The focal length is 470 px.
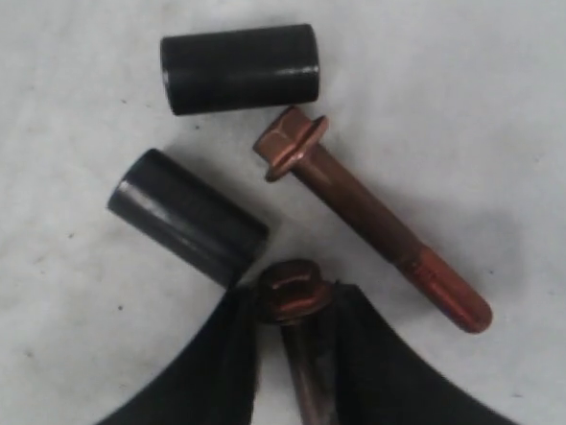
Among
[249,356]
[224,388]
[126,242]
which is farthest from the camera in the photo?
[126,242]

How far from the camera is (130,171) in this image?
0.103m

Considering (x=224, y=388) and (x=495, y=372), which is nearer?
(x=224, y=388)

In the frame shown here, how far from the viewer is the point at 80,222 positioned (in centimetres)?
12.0

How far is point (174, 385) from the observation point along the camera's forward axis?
0.076m

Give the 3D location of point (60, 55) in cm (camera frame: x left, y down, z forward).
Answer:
(5.3, -3.8, 11.3)

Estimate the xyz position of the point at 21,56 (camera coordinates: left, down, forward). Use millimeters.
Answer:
(62, -37, 113)

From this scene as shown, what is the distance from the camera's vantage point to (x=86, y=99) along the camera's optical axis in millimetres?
115

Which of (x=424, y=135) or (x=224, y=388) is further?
(x=424, y=135)

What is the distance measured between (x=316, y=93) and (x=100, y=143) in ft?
0.179

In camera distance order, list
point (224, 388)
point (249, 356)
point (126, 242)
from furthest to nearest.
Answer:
point (126, 242) > point (249, 356) > point (224, 388)

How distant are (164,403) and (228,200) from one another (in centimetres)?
5.0

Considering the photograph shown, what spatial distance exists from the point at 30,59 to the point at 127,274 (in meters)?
0.057

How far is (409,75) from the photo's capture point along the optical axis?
11.9cm

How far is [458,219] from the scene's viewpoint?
4.97 inches

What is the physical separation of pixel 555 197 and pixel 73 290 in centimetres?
12.8

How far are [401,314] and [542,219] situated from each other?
0.046 metres

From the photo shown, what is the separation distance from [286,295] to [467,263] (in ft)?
0.172

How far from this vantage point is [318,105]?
11.9 cm

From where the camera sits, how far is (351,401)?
3.66 inches

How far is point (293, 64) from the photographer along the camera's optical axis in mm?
101

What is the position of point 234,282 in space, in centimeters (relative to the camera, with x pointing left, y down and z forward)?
(1.1, 1.6, 11.0)

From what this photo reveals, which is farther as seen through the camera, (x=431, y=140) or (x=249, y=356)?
(x=431, y=140)
